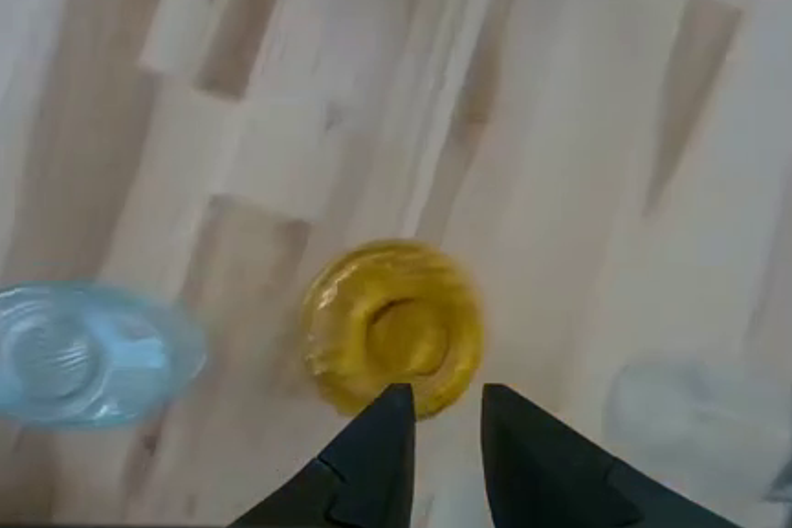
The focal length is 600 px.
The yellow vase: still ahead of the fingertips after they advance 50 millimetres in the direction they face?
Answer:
Yes.
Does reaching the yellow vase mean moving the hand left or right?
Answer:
left
